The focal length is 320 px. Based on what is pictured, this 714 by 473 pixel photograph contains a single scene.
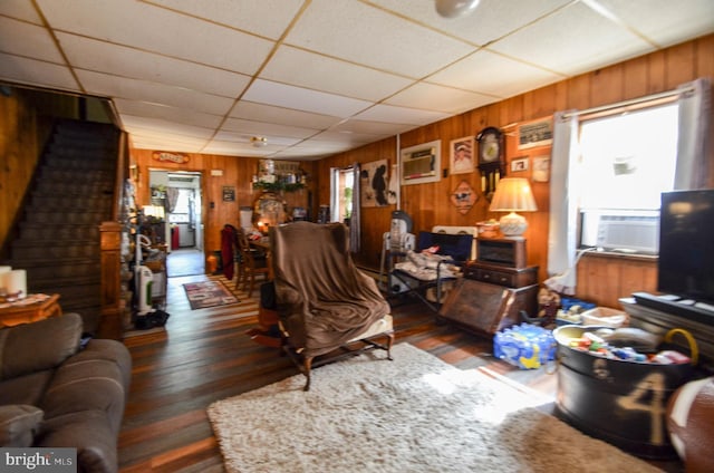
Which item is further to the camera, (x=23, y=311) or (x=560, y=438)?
(x=23, y=311)

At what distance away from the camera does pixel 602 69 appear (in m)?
2.63

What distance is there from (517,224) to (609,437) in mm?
1752

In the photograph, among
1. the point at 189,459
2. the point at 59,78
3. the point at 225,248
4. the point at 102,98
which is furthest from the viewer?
the point at 225,248

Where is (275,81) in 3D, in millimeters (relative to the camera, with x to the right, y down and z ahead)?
(-732, -1379, 2840)

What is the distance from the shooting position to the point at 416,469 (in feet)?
4.96

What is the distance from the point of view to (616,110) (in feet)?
8.43

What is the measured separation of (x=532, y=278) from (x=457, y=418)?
1.75 meters

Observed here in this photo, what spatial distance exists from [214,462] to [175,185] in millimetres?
10831

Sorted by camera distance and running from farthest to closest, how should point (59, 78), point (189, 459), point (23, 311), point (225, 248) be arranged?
1. point (225, 248)
2. point (59, 78)
3. point (23, 311)
4. point (189, 459)

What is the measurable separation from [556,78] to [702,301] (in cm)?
206

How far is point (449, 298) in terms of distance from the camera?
3.31 meters

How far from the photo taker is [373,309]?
99.0 inches

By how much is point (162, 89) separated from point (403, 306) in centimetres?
350

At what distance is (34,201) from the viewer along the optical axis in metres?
3.85

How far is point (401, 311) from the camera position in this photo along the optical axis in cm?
389

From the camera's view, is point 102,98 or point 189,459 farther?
point 102,98

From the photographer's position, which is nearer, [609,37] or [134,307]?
[609,37]

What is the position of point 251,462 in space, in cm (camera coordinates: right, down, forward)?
(-51, 110, 155)

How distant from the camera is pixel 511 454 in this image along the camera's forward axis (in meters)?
1.59

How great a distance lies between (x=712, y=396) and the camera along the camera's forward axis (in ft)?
4.42

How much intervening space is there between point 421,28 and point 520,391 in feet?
8.14

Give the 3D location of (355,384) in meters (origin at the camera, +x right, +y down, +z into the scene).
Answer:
(-0.01, 1.04, 2.24)
